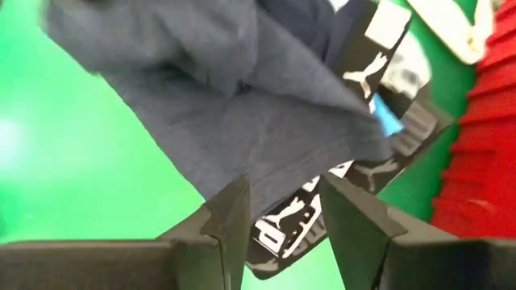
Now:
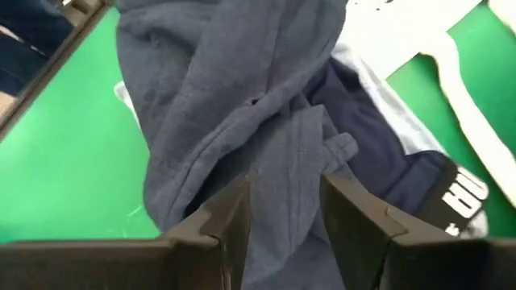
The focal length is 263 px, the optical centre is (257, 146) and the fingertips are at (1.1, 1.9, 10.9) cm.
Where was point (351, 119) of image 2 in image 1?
out of view
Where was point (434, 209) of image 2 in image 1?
[358, 45]
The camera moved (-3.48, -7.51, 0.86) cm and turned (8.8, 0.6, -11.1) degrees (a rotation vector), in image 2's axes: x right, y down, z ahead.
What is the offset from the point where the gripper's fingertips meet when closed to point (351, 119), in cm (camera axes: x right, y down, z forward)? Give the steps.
Same point in image 1: out of view, so can't triangulate
Estimated depth ≈ 20.4 cm
Right of the camera = (x - centre x) * depth / focal length = (351 - 257) * 20.4 / 263 = 7.3 cm
Down from the camera = (y - centre y) * depth / focal length = (119 - 146) * 20.4 / 263 = -2.1 cm
Offset = (right, down, depth) - fingertips = (7.3, -2.1, 20.4) - (1.1, 1.9, 10.9) = (6.2, -4.0, 9.5) cm
Between the fingers? no
